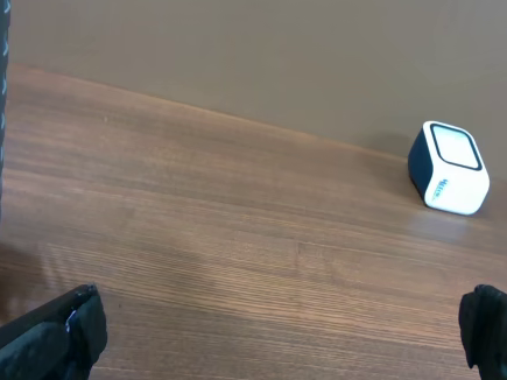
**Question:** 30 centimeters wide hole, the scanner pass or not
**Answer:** Yes.

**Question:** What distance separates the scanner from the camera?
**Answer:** About 51.1 centimeters.

